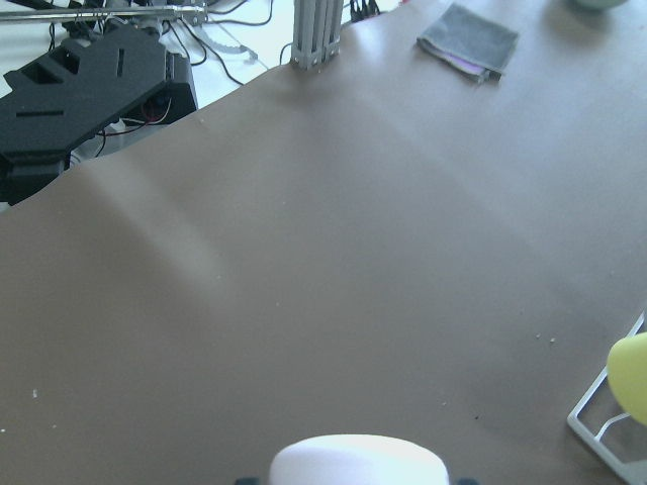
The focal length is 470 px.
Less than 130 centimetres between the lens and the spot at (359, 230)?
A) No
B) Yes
B
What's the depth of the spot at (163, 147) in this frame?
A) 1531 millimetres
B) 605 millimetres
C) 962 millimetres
B
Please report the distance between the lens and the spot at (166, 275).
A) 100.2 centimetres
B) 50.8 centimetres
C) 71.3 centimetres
B
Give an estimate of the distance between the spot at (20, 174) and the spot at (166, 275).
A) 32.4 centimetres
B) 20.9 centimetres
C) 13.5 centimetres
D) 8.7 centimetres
B
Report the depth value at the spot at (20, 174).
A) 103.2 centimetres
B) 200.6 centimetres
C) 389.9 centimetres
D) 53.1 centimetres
D
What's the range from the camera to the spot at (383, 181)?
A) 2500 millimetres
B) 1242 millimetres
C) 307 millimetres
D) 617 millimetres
D
